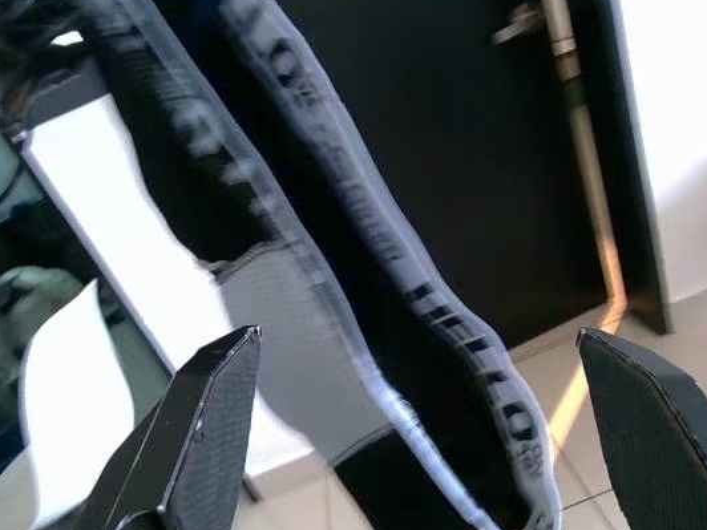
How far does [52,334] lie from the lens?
1003mm

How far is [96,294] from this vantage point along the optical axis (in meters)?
1.105

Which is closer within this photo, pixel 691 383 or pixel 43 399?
pixel 691 383

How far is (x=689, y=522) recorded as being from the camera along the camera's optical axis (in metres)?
0.070

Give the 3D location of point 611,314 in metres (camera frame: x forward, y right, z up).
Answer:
(1.306, 0.646, -0.123)

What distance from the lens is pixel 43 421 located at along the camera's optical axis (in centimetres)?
98.0

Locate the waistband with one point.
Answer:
(392, 296)

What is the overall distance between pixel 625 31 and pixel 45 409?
129.2 cm

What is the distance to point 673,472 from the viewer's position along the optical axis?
2.89 inches

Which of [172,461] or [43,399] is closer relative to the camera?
[172,461]

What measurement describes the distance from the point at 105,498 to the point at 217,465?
0.017 m

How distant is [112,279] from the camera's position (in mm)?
1095

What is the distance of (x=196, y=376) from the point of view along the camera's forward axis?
0.088 m

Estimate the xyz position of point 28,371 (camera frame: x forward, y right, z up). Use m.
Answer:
(0.970, -0.573, -0.188)

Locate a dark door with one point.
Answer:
(485, 137)

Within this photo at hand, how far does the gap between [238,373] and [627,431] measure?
0.068 m

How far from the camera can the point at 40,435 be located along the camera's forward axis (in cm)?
97.6

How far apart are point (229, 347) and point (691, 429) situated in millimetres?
75
